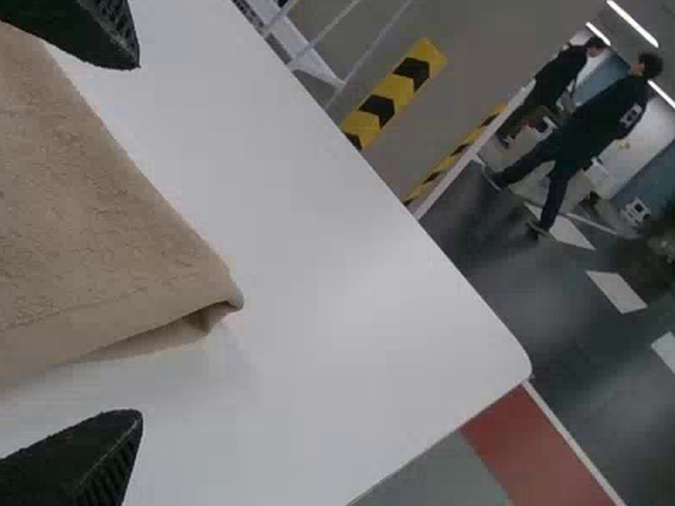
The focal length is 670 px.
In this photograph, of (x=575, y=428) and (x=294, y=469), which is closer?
(x=294, y=469)

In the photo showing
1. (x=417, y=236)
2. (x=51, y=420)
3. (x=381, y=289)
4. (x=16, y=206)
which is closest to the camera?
(x=51, y=420)

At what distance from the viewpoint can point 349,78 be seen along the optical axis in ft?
8.05

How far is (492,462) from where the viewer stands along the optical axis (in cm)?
231.5

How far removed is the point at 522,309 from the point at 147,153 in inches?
150.11

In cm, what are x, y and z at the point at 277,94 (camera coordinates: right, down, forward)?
(-5.5, -15.1, 63.8)

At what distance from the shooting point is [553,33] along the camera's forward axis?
8.846 feet

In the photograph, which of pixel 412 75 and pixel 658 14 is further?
pixel 658 14

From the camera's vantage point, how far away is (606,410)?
3.71 meters

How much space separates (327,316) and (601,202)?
8028mm

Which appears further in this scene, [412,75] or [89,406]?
[412,75]

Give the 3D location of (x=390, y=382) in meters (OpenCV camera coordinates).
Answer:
(0.032, 0.077, 0.397)

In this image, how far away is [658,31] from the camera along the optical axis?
644.4 centimetres

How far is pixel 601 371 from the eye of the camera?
421.8cm

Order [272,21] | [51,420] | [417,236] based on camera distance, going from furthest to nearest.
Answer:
[272,21], [417,236], [51,420]

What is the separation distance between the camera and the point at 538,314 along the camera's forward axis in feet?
13.46

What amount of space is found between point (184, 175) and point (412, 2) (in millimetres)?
2192

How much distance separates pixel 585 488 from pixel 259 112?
8.705 ft

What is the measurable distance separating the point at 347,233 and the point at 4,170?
0.27m

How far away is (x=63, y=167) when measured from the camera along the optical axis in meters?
0.31

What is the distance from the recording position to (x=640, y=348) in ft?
18.39

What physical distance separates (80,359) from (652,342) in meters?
6.77

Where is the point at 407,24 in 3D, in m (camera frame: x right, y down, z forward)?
(0.255, -0.835, 2.407)
